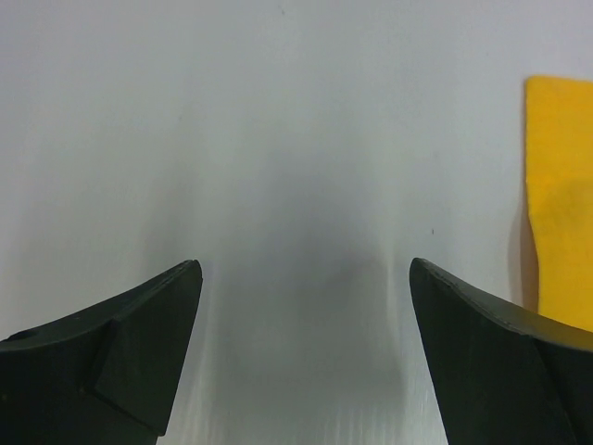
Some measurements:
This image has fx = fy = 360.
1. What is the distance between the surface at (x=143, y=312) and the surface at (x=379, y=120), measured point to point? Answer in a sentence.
The segment joining the surface at (x=143, y=312) and the surface at (x=379, y=120) has a length of 147mm.
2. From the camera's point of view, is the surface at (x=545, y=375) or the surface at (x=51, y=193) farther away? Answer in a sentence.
Of the surface at (x=51, y=193) and the surface at (x=545, y=375), the one with the larger depth is the surface at (x=51, y=193).
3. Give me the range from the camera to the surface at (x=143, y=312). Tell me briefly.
The surface at (x=143, y=312) lies at roughly 98mm from the camera.
